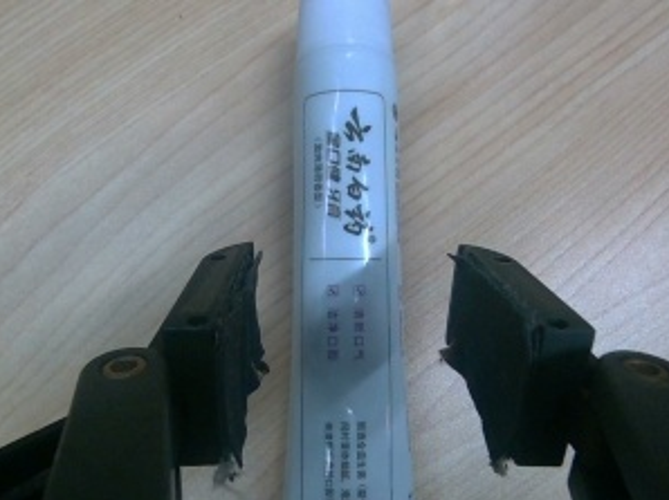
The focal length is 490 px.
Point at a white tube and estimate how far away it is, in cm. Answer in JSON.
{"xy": [346, 458], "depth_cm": 12.4}
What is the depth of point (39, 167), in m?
0.160
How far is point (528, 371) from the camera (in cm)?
7.5
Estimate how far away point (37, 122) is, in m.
0.161
